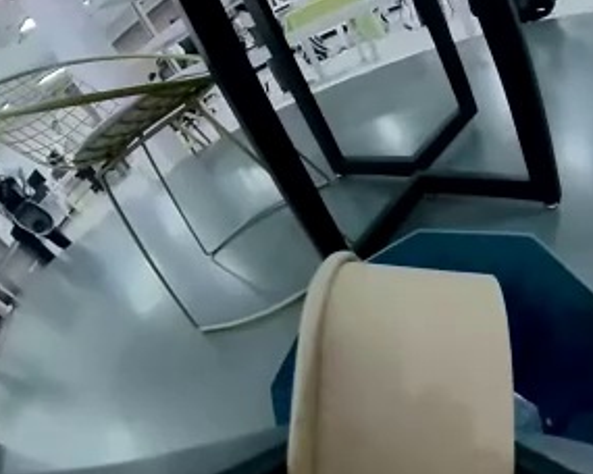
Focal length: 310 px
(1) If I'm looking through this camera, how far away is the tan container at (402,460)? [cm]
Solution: 6.2
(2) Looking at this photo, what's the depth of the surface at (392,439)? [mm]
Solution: 65
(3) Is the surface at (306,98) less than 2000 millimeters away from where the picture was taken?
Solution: yes
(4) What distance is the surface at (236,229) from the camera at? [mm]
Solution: 1099
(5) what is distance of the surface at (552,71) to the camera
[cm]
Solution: 79.2
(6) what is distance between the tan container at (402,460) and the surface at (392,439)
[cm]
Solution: 0.6
